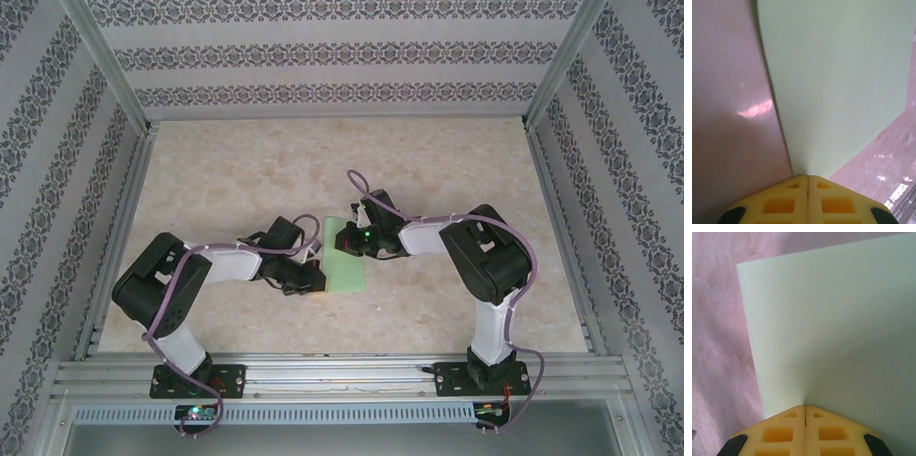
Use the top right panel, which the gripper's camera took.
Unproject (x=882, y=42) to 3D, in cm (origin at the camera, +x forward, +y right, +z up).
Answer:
(10.0, 3.9, 3.5)

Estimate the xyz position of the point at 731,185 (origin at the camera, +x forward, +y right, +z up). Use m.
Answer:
(0.067, -0.024, -0.024)

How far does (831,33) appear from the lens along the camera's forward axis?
0.247 feet

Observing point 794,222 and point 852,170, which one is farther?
point 852,170

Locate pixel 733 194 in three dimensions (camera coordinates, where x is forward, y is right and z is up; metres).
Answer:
(0.069, -0.024, -0.028)

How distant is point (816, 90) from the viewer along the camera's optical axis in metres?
0.080

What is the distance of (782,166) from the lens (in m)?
0.081

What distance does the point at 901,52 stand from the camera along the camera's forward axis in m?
0.118

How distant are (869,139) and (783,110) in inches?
2.92

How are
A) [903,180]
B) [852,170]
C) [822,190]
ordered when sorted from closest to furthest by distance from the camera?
[822,190] < [852,170] < [903,180]

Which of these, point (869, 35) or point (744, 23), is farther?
point (869, 35)

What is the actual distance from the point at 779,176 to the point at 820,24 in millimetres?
60

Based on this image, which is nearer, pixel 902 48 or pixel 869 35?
pixel 869 35

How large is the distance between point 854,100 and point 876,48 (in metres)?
0.027

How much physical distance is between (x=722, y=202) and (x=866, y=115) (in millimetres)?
83

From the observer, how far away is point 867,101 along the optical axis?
109 millimetres

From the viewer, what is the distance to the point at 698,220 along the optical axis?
63 mm

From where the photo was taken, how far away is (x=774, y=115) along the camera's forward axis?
7.0 cm

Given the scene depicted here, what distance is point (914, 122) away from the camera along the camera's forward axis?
0.177 m

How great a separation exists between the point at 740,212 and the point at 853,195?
39 millimetres

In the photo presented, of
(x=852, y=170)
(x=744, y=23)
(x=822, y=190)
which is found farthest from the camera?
(x=852, y=170)

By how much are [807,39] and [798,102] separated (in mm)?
22

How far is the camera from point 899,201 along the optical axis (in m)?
0.234
